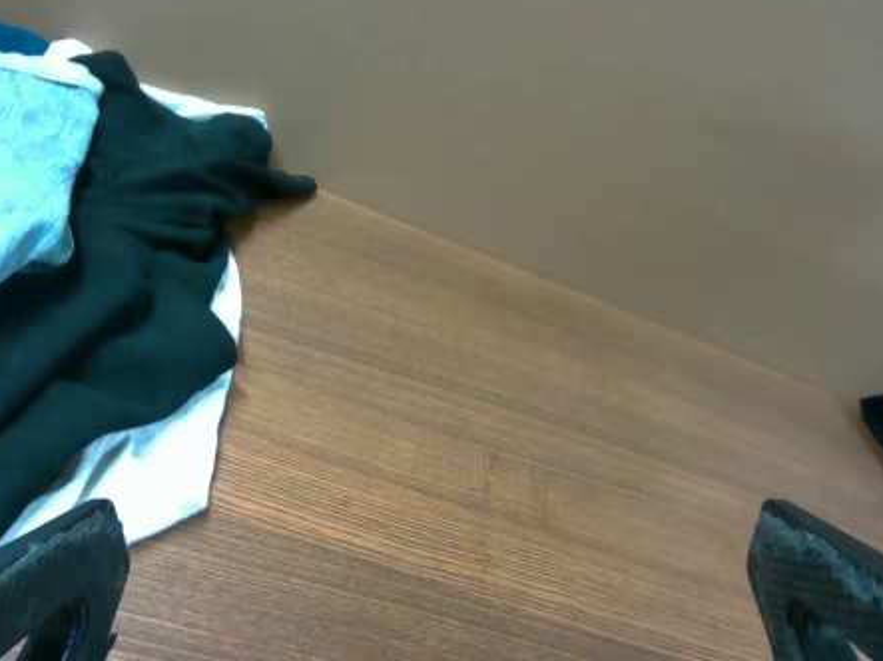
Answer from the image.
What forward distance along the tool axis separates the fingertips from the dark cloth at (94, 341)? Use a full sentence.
Along the tool axis, the dark cloth at (94, 341) sits beyond the tool tip by 174 mm.
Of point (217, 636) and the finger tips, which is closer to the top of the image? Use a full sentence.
The finger tips are nearer the top of the image than point (217, 636).
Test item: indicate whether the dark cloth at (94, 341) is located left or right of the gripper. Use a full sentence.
Measured against the claw, the dark cloth at (94, 341) lies left.
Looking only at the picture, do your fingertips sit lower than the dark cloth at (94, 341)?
Yes.
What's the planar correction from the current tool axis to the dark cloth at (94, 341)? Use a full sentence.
To line the gripper up with the dark cloth at (94, 341) in its own frame, it should move 152 mm left and 66 mm down.
